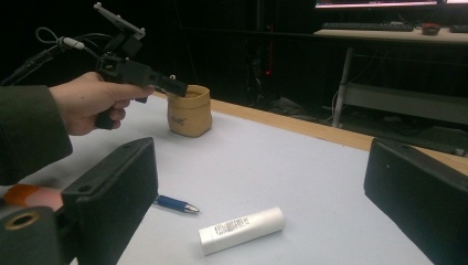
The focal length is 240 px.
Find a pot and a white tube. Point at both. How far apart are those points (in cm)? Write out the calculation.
Pot: pixel (189, 112), depth ≈ 42.1 cm
White tube: pixel (241, 229), depth ≈ 24.1 cm
Offset across the image ≈ 15.9 cm
Depth offset = 42.1 - 24.1 = 18.0 cm
Straight-line distance = sqrt(offset across the image^2 + depth offset^2) = sqrt(15.9^2 + 18.0^2) = 24.0 cm
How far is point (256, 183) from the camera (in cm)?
33.1
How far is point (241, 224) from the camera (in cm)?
24.5
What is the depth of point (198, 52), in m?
1.549
